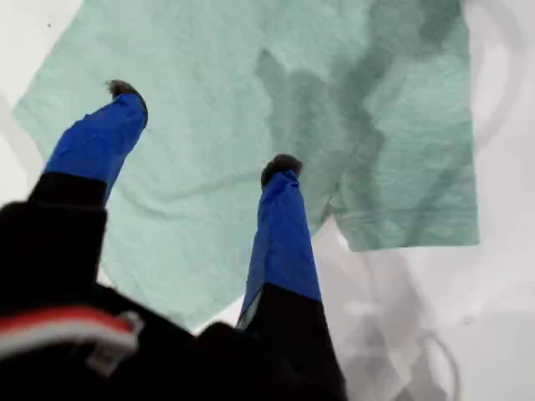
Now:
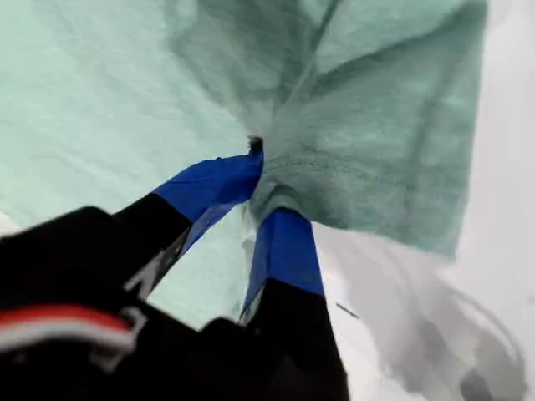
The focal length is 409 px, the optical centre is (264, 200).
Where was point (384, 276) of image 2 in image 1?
[355, 279]
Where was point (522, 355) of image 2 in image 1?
[454, 382]
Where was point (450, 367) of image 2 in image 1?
[390, 382]
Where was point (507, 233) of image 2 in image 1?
[467, 261]
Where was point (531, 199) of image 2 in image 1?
[492, 234]
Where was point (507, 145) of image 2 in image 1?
[483, 184]
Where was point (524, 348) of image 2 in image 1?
[458, 376]
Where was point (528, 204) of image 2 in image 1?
[489, 238]
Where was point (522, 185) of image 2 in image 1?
[487, 221]
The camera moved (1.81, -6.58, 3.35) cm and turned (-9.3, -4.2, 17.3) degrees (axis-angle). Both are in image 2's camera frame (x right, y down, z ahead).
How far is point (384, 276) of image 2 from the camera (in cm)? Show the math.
Match in image 1: (355, 279)
Lens distortion: small
Corrected for the turn = (355, 279) rotated by (9.3, 4.2, -17.3) degrees = (395, 178)
Disparity in y = 178 - 276 = -98 px
Pixels from centre = 178 - 200 = -22 px
Depth = (focal length × move down - pixels from centre × move ahead) / disparity = (409 × (-6.58) - (-22) × 3.35) / (-98) = (-2691.22 - (-73.7)) / (-98) = -2617.52 / (-98) = 26.7 cm
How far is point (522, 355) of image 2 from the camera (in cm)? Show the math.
Match in image 1: (454, 382)
Lens distortion: small
Corrected for the turn = (454, 382) rotated by (9.3, 4.2, -17.3) degrees = (518, 247)
Disparity in y = 247 - 355 = -108 px
Pixels from centre = 247 - 200 = 47 px
Depth = (focal length × move down - pixels from centre × move ahead) / disparity = (409 × (-6.58) - 47 × 3.35) / (-108) = (-2691.22 - 157.45) / (-108) = -2848.67 / (-108) = 26.4 cm
